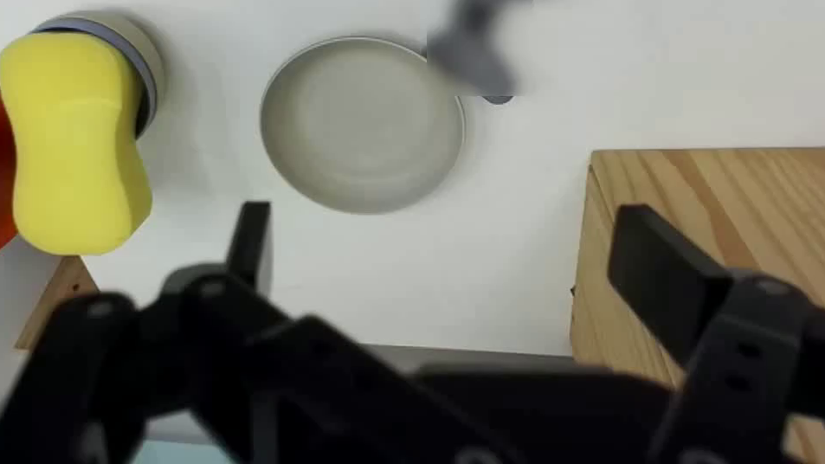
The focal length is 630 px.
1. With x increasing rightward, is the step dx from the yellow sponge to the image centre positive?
yes
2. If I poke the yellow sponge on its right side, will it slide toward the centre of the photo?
no
